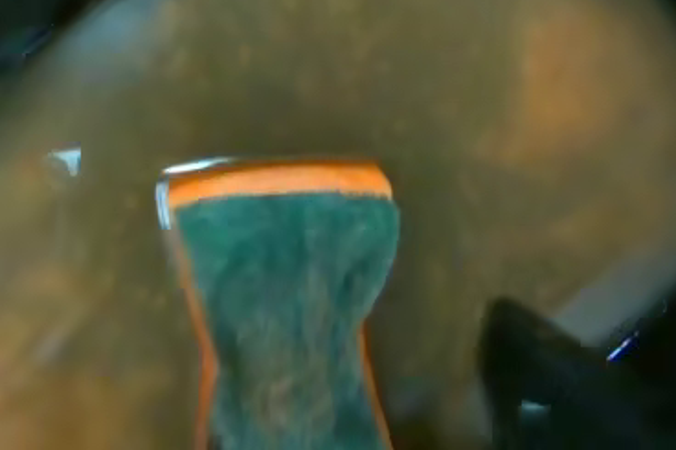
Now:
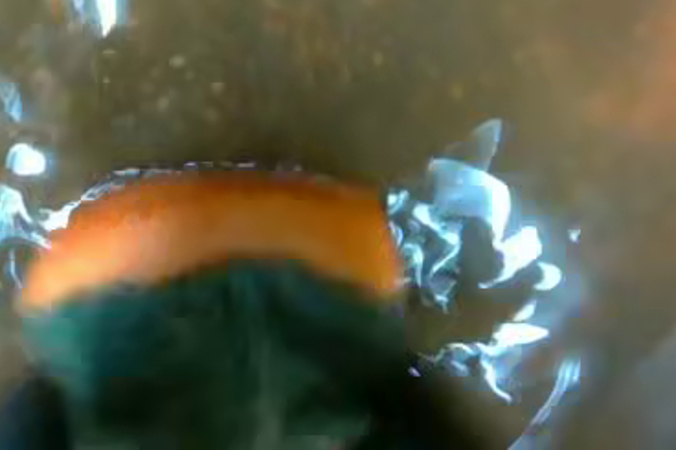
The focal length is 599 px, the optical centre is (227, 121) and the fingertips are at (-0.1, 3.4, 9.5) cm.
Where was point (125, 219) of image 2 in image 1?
[217, 180]
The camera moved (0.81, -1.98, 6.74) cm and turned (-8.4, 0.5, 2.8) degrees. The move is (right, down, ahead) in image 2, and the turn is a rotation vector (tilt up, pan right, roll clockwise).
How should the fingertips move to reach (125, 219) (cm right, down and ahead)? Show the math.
Match in image 1: (217, 180)
Lens distortion: small
With the camera's turn undone = (217, 180) rotated by (8.4, -0.5, -2.8) degrees = (213, 93)
Disparity in y = 93 - 219 = -126 px
Pixels from centre = 93 - 121 = -28 px
Depth = (focal length · move down - pixels from centre · move ahead) / disparity = (599 · (-1.98) - (-28) · 6.74) / (-126) = (-1186.02 - (-188.72)) / (-126) = -997.3 / (-126) = 7.9 cm
Right of the camera = (x - centre x) · depth / focal length = (125 - 227) · 7.9 / 599 = -1.3 cm
Down from the camera = (y - centre y) · depth / focal length = (219 - 121) · 7.9 / 599 = 1.3 cm
From the fingertips = (right, down, depth) - fingertips = (-1.3, 1.3, 7.9) - (-0.1, 3.4, 9.5) = (-1.2, -2.1, -1.6) cm
Between the fingers? no
